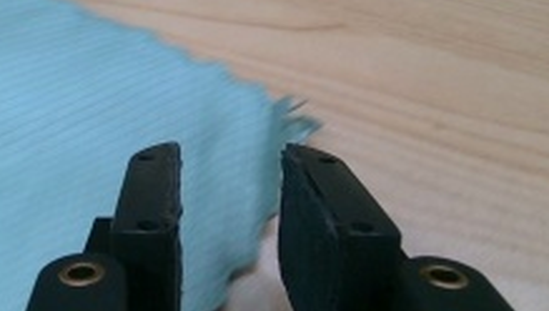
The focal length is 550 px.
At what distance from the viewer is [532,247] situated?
0.431 ft

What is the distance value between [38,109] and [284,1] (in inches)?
3.25

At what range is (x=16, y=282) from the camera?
12.2 centimetres

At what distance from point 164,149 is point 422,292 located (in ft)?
0.17

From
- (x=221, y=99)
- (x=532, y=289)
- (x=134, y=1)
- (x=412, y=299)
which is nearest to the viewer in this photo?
(x=412, y=299)

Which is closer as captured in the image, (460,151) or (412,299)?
(412,299)

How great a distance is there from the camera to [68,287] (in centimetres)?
6.4

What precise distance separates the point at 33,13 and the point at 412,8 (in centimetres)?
12.0

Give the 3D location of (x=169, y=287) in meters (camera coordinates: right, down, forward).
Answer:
(-0.015, 0.018, 0.074)

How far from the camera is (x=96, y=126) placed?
0.15 metres

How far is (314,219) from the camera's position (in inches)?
3.17

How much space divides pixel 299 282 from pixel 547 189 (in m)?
0.08

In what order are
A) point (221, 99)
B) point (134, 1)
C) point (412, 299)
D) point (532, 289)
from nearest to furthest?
point (412, 299) < point (532, 289) < point (221, 99) < point (134, 1)

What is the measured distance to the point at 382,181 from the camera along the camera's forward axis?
140mm

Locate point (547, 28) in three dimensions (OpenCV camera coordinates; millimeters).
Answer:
(76, -36, 169)

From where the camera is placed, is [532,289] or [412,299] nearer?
[412,299]

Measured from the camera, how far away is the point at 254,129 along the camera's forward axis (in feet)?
0.48

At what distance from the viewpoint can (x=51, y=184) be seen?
0.14 m

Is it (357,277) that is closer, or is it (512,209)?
(357,277)

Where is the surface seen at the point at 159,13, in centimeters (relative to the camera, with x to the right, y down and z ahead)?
(-3.7, -4.5, 17.2)

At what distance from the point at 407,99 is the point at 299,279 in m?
0.08

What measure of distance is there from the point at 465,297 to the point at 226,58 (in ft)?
0.36

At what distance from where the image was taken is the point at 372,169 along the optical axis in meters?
0.14
